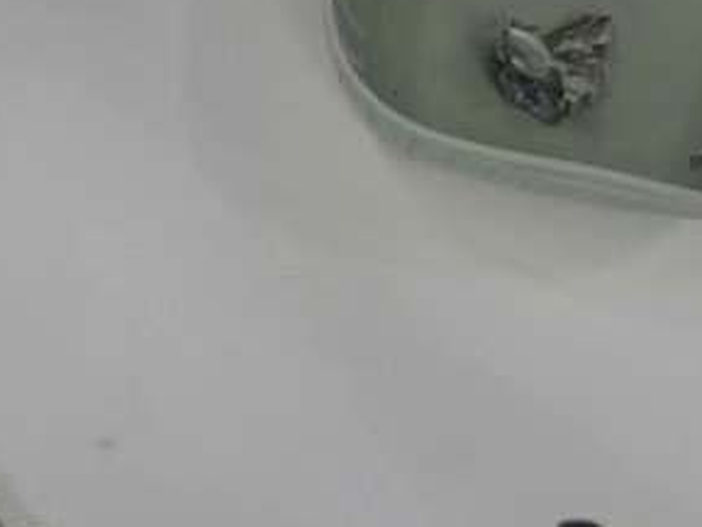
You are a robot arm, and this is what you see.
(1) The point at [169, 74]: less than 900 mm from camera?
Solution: yes
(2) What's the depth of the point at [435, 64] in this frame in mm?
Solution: 383
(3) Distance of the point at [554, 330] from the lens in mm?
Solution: 377
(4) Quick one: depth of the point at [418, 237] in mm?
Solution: 379
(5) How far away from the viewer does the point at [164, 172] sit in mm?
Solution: 379
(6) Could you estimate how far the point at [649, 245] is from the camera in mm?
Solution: 381
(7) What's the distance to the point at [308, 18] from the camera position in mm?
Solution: 385
